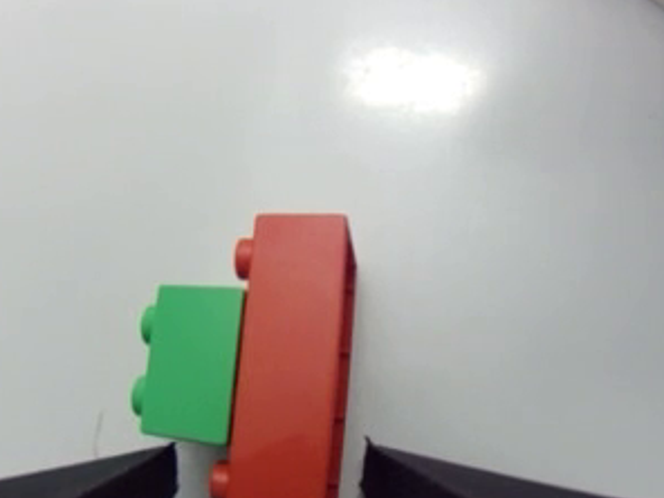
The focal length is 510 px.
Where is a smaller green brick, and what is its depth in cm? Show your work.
Location: (182, 395)
Opposite edges: (178, 437), (194, 288)
Apparent size = sqrt((194 - 178)^2 + (437 - 288)^2) = 150 px
Real size: about 3.0 cm
Distance = focal length * real size / apparent size = 510 * 3.0 / 150 = 10.2 cm
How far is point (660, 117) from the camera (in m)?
0.114
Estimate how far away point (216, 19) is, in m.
0.158
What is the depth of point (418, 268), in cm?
12.5
